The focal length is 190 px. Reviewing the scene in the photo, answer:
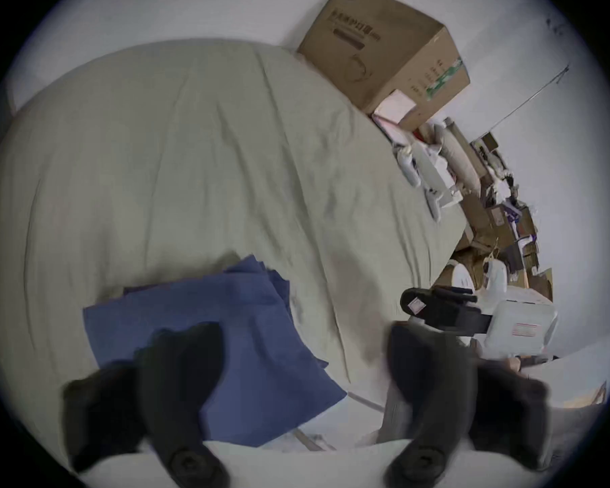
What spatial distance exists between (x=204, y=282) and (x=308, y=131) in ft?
1.21

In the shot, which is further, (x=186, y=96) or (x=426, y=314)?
(x=186, y=96)

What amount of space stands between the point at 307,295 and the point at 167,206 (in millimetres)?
215

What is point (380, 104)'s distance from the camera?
0.57m

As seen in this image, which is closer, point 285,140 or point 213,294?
point 213,294

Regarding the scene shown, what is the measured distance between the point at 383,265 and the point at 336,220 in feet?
0.40

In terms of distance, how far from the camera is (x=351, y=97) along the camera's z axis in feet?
1.95

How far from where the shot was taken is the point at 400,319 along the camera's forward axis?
1.013ft

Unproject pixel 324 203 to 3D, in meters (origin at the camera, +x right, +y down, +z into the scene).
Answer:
(0.033, -0.067, 0.315)

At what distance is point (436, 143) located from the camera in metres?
0.80

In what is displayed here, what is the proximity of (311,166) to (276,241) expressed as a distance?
6.74 inches

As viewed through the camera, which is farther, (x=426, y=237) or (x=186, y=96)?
(x=426, y=237)

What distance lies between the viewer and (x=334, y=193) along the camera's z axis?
33.7 centimetres

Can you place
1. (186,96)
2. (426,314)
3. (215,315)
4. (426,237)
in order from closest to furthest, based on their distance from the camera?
(215,315)
(426,314)
(186,96)
(426,237)

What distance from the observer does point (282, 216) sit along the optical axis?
0.27m

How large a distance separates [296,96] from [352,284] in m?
0.49

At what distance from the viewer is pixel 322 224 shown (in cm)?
29.6

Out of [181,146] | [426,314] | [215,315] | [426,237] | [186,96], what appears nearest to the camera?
[215,315]

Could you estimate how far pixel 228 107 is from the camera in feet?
0.98

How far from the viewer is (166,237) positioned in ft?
0.61

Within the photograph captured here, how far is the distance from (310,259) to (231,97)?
37.9cm

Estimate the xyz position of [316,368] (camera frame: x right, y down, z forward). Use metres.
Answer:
(0.013, 0.141, 0.188)

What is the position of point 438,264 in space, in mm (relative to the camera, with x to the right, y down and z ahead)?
(366, 57, 444)
